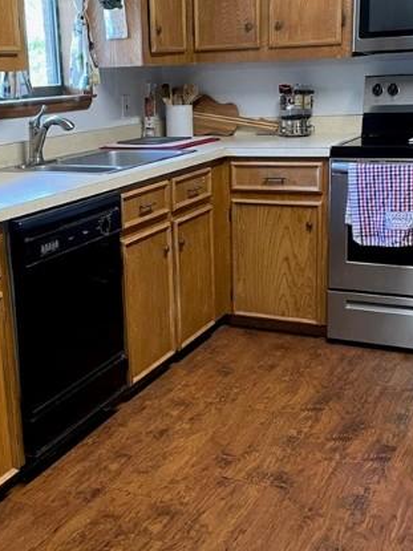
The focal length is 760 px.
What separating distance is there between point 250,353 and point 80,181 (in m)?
1.31

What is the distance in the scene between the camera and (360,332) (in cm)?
359

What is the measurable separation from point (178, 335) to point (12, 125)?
1.17 m

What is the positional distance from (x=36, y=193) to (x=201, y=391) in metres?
1.17

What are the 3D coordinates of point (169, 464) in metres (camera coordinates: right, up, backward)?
(-0.13, -0.64, -2.58)

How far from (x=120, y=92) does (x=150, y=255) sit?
121cm

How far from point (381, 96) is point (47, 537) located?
8.83ft

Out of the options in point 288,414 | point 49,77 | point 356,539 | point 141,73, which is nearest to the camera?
point 356,539

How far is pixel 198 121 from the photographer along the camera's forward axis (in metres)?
4.23

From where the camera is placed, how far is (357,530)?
221cm

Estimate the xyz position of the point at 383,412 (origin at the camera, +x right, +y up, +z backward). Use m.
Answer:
(0.67, -0.52, -2.95)

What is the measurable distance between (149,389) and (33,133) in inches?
46.4

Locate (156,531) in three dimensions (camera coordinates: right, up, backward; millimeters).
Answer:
(-148, -747, -2201)

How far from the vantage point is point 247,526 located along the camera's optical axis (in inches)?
87.6

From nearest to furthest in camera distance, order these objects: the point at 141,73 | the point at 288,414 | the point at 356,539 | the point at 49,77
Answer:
the point at 356,539 → the point at 288,414 → the point at 49,77 → the point at 141,73

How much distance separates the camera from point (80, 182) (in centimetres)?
263

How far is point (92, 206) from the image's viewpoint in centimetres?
262

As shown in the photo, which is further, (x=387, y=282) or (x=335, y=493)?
(x=387, y=282)

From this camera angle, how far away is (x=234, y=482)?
8.06ft

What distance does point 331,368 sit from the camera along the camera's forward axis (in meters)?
3.38

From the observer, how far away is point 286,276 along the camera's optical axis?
371 cm

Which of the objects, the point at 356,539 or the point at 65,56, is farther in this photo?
the point at 65,56

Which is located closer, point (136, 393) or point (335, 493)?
point (335, 493)
